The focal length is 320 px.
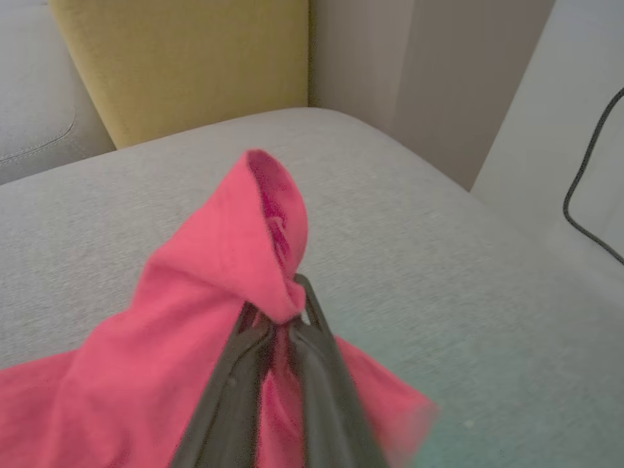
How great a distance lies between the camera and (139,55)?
36.7 centimetres

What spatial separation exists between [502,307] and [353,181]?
0.143 meters

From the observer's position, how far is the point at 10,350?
15.5 centimetres

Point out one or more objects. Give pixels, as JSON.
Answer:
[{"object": "black cable", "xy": [588, 154]}]

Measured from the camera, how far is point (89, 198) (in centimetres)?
25.4

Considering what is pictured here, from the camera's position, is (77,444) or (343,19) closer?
(77,444)

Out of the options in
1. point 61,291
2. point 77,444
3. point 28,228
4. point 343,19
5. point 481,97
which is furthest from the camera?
point 481,97

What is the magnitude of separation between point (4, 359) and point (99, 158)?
0.219 m

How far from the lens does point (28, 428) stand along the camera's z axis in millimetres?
115

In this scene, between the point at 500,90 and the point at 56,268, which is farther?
the point at 500,90

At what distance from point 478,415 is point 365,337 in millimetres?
64

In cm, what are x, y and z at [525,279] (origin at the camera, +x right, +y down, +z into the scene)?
(13.6, 2.9, 21.7)

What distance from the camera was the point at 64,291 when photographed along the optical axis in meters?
0.184

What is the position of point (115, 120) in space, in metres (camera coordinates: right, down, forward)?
(-0.269, -0.156, 0.422)

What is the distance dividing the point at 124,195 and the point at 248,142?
0.435 ft

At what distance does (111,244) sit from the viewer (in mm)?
214

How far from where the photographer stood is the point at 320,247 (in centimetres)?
22.1

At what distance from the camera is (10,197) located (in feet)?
0.851
